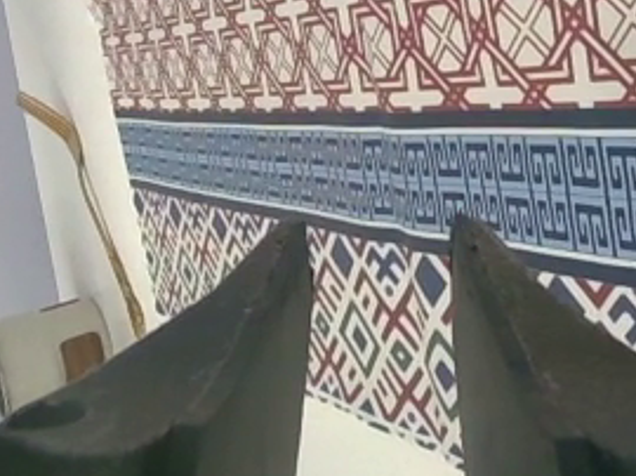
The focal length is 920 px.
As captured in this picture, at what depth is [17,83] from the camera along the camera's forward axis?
34.19 inches

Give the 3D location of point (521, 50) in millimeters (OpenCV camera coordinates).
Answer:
(58, -53, 252)

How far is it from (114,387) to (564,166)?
0.193 meters

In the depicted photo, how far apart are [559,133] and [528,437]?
19.2 centimetres

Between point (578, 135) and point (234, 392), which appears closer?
point (234, 392)

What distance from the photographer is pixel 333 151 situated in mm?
362

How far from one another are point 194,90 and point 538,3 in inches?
10.01

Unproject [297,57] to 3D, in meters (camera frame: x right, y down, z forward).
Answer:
(-0.008, -0.073, 0.367)

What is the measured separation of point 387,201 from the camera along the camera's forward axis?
0.336 metres

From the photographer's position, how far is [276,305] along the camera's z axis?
4.27 inches

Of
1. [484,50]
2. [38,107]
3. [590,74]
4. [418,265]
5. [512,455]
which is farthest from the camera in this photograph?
[38,107]

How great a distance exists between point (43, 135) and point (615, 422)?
73.2 centimetres

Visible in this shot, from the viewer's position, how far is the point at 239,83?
419 millimetres

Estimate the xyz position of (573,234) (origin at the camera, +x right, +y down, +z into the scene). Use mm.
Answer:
(73, -1, 258)

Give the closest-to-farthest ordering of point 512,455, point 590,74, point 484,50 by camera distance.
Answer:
point 512,455 → point 590,74 → point 484,50

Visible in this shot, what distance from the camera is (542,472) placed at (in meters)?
0.064

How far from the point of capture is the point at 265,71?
0.395 m

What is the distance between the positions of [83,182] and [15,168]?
23.3cm

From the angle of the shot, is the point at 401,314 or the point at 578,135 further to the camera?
the point at 401,314

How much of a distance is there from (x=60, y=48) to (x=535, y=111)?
47.6cm

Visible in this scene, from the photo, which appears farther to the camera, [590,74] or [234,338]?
[590,74]

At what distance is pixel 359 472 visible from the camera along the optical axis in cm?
41.6

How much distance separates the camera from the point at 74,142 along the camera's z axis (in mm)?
678
